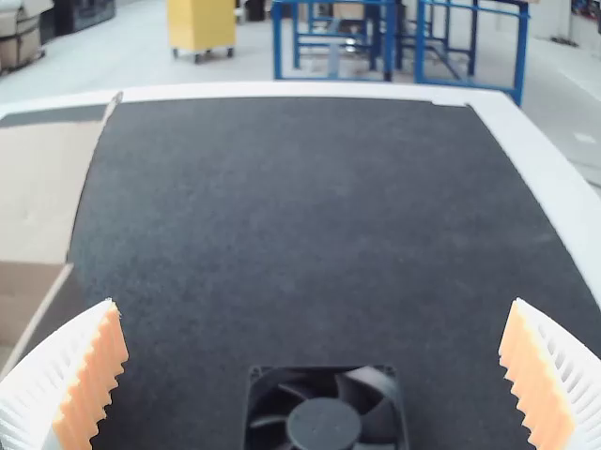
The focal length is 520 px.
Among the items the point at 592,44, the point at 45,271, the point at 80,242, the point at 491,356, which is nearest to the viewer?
the point at 45,271

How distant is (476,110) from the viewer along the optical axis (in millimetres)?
916

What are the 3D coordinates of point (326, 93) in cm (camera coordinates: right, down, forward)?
(3.7, -28.3, 99.1)

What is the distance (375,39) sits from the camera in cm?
420.2

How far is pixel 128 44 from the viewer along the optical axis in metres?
5.807

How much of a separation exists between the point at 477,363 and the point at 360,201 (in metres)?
0.270

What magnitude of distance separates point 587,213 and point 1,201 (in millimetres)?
634

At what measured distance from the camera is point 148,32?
6289mm

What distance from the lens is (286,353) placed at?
0.373 metres

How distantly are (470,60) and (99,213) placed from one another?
4309 mm

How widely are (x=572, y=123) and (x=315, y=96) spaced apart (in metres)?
3.371

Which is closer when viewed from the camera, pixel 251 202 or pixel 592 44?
pixel 251 202

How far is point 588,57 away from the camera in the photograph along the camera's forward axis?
239.28 inches

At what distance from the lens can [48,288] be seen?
0.325 metres

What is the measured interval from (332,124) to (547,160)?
1.150 feet

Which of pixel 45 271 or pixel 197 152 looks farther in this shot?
pixel 197 152

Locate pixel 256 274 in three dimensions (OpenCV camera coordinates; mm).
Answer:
(-45, 34, 462)

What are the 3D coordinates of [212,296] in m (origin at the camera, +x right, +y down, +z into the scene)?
(-0.080, 0.051, 0.432)

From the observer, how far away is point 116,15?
7.539 meters

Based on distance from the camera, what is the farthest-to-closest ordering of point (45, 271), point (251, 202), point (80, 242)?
point (251, 202) > point (80, 242) > point (45, 271)

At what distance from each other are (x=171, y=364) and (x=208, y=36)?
5018mm

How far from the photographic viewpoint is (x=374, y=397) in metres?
0.306

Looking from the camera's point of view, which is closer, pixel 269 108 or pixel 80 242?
pixel 80 242
